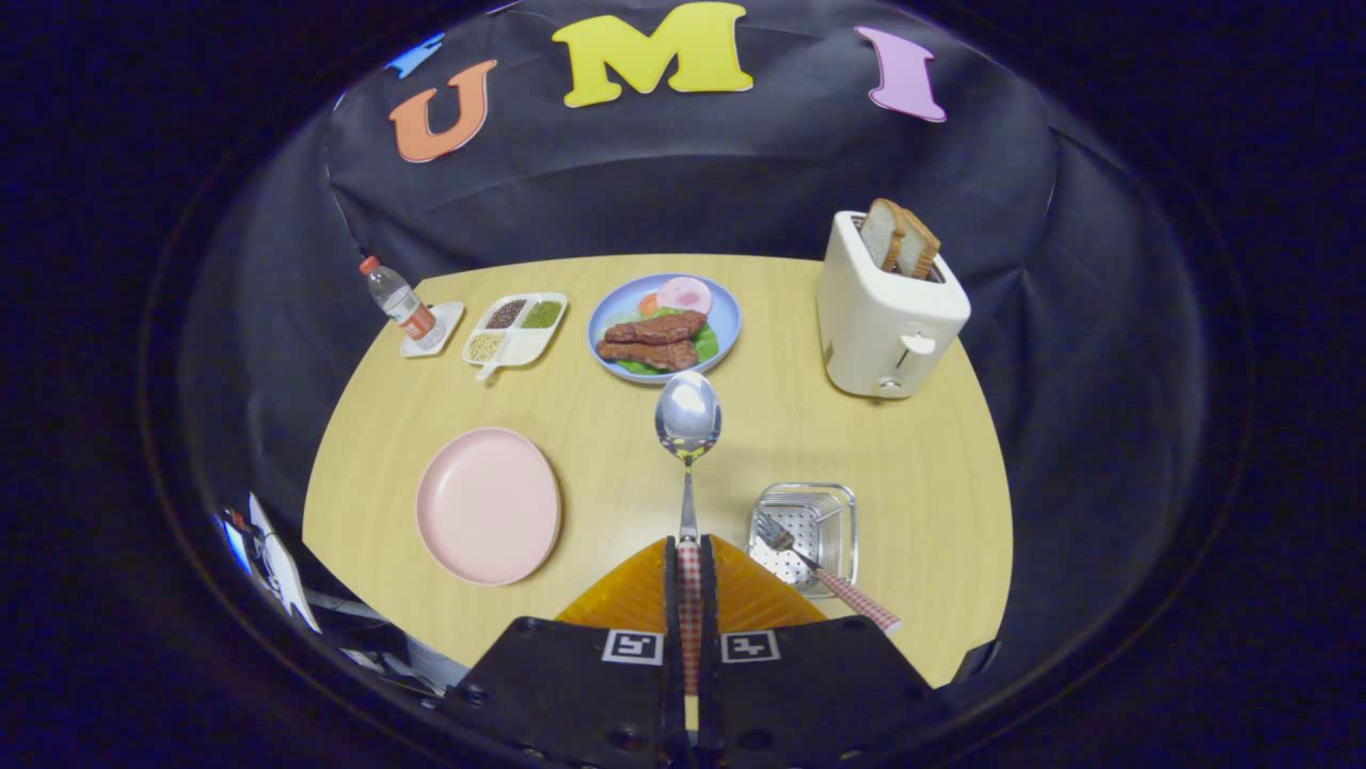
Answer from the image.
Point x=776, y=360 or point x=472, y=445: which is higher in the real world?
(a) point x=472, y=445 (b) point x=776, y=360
(a) point x=472, y=445
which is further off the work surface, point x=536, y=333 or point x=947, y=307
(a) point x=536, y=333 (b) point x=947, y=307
(b) point x=947, y=307
